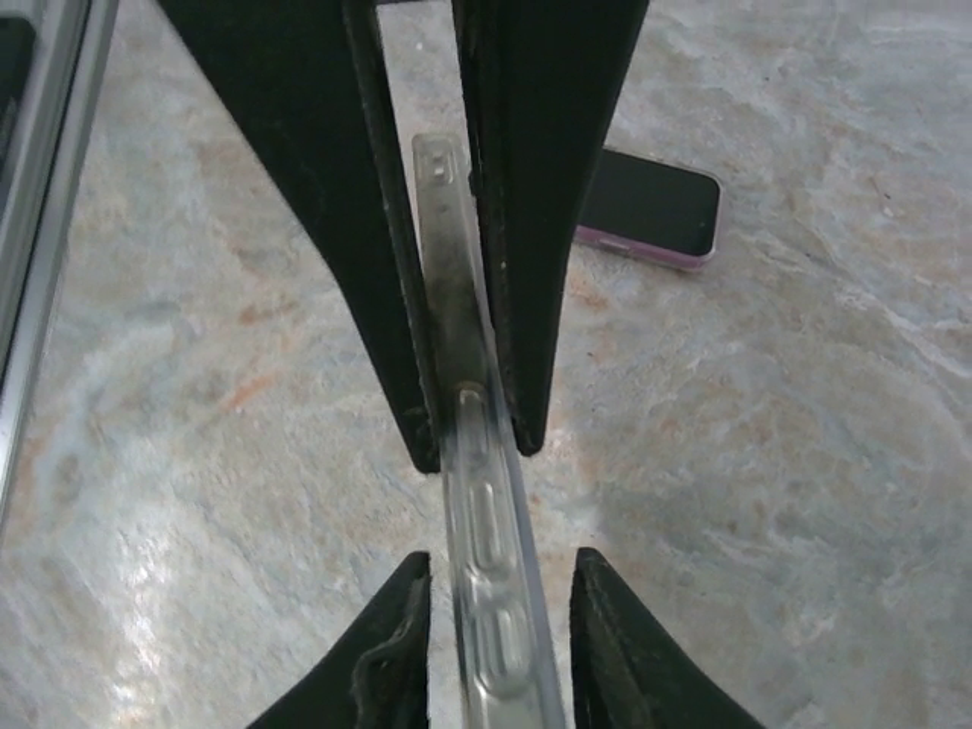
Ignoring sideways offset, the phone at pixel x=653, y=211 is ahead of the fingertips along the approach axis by 0.28 m.
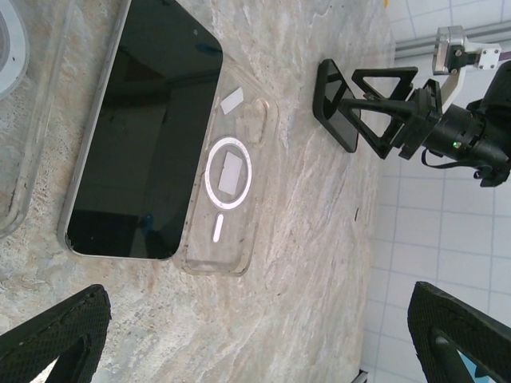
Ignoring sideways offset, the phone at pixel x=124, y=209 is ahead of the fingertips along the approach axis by 0.07 m.
